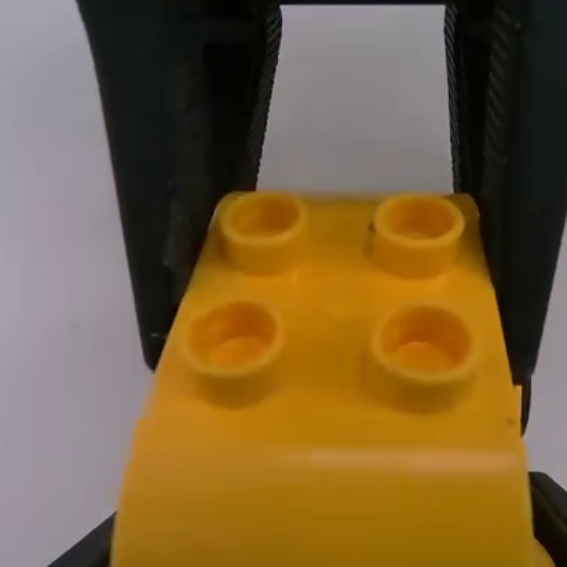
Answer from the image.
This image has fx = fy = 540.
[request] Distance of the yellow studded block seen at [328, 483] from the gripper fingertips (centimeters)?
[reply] I'd put it at 5.3 centimeters.
